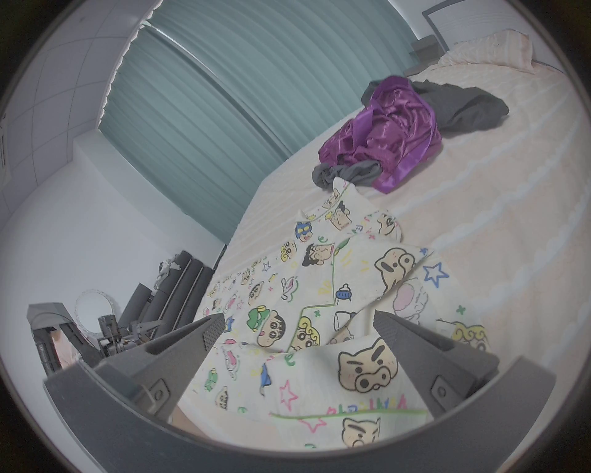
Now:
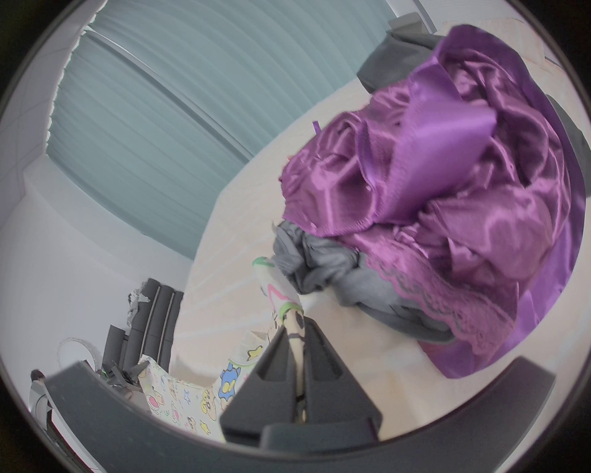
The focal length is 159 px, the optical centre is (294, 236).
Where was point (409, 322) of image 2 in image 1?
[366, 175]
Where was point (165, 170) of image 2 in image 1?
[215, 158]
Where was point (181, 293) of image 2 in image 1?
[209, 268]
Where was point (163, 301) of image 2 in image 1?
[192, 272]
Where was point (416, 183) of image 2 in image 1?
[358, 131]
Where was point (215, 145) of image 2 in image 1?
[261, 142]
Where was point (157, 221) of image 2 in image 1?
[199, 203]
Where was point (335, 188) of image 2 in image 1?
[341, 141]
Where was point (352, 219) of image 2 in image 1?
[347, 149]
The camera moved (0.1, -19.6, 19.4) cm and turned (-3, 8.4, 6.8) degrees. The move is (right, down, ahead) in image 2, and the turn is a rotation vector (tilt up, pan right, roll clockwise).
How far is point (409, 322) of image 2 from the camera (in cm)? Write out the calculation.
In image 1: (366, 175)
Lens distortion: too large to triangulate
Depth ≈ 8.4 cm
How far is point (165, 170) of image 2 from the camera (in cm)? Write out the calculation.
In image 1: (215, 158)
Lens distortion: too large to triangulate
Depth ≈ 113.1 cm
